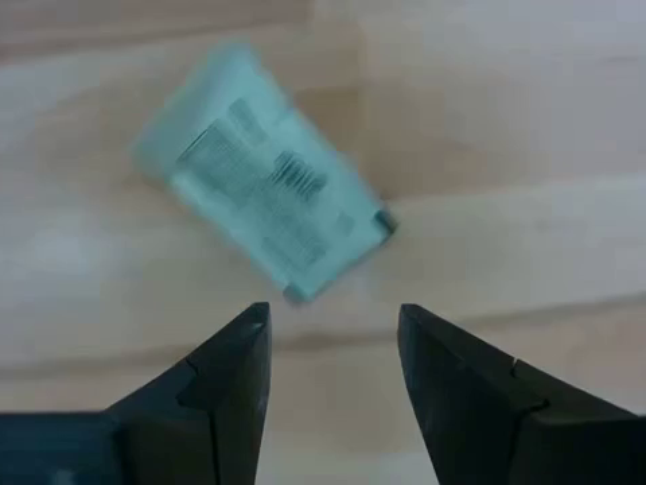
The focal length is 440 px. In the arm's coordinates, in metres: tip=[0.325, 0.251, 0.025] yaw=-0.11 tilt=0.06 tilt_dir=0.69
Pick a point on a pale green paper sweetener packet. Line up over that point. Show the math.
Pale green paper sweetener packet: at (237, 152)
Spot straight below the gripper: (331, 299)
Gap right in the picture ≈ -0.025 m
Gap up in the picture ≈ 0.041 m
Picture right, in the arm's axes = (cos(yaw), sin(yaw)) = (cos(-0.11), sin(-0.11)) = (0.994, -0.110)
Picture up, in the arm's axes = (-sin(yaw), cos(yaw)) = (0.110, 0.994)
Move = gap right * picture right + gap up * picture up = -0.025 * (0.994, -0.110) + 0.041 * (0.110, 0.994) = (-0.020, 0.044) m
Target = tip + move = (0.325, 0.251) + (-0.020, 0.044) = (0.305, 0.295) m
Distance to move = sqrt((-0.020)^2 + 0.044^2) = 0.048 m
Lined up to begin with (within 0.02 m)? 0.048 >= 0.02, so no
